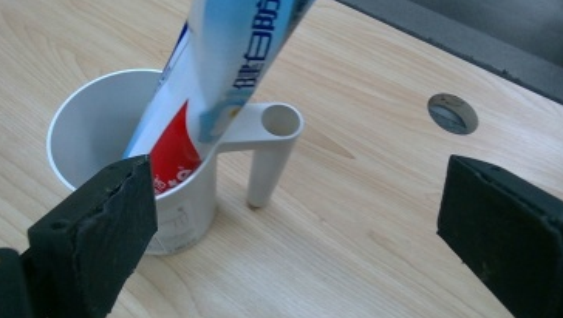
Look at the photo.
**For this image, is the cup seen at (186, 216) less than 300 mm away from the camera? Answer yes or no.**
Yes

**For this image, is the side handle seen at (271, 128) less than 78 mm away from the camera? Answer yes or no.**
No

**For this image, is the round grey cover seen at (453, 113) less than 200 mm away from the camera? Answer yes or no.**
No

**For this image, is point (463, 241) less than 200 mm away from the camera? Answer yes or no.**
Yes

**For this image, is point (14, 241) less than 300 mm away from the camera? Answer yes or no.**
Yes

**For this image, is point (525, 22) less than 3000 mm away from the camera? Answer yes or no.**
Yes

